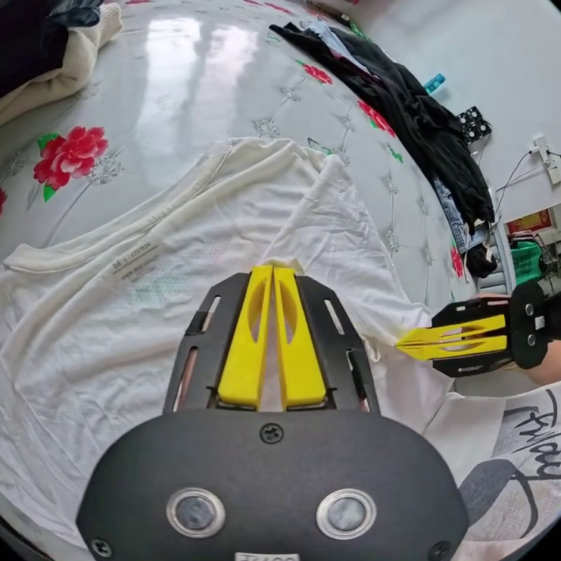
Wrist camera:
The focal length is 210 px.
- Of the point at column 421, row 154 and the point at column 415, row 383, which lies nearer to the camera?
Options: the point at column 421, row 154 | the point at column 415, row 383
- the point at column 415, row 383
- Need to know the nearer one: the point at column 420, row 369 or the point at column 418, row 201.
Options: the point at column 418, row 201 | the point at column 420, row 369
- the point at column 420, row 369
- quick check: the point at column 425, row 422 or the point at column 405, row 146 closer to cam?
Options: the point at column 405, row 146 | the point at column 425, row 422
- the point at column 425, row 422
